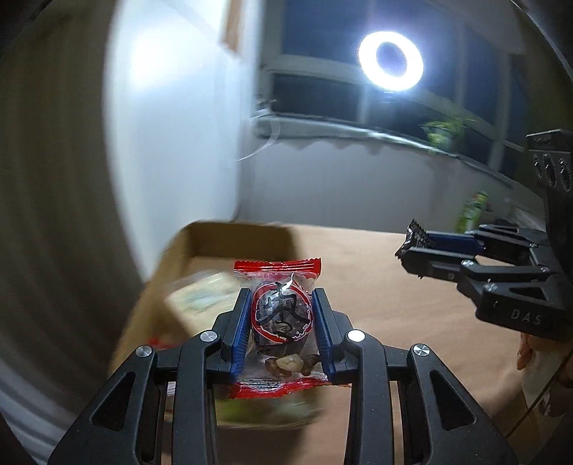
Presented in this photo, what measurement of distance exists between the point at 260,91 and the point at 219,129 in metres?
1.05

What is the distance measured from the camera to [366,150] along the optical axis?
0.74 meters

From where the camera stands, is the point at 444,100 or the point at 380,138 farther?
the point at 444,100

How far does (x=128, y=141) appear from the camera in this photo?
0.470 feet

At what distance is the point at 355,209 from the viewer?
0.87 m

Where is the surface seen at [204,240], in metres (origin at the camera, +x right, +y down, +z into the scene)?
(-0.118, 0.003, 0.321)

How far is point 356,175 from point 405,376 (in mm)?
826

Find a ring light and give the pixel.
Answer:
(391, 61)

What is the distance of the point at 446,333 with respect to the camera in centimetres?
22.6

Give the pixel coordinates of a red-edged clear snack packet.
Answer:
(278, 286)

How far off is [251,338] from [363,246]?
34.8 centimetres

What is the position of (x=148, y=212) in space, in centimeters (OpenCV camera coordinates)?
(-14.4, -2.8, 20.3)

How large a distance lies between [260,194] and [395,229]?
624 mm

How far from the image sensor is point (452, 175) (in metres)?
0.77

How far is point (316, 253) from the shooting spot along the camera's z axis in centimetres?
37.1

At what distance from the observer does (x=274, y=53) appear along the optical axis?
108.2 cm

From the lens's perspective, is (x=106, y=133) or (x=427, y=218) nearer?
(x=106, y=133)

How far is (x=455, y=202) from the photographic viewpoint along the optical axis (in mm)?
847

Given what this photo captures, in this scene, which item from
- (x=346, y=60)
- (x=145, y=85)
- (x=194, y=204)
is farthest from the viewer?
(x=346, y=60)
